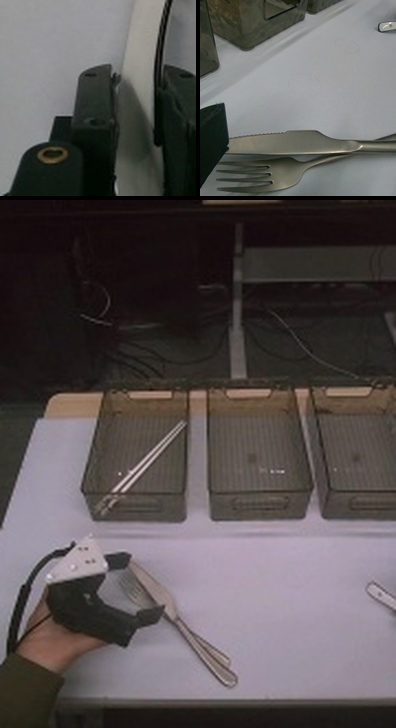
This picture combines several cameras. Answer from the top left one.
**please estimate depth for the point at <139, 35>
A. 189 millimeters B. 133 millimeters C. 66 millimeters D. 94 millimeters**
D

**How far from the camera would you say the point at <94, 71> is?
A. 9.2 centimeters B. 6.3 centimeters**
A

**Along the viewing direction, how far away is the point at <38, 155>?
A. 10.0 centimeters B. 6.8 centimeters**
B

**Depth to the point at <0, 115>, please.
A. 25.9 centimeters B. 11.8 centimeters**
B

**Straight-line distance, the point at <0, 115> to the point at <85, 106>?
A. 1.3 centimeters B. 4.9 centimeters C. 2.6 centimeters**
B

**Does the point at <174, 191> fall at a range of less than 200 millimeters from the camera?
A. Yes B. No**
A

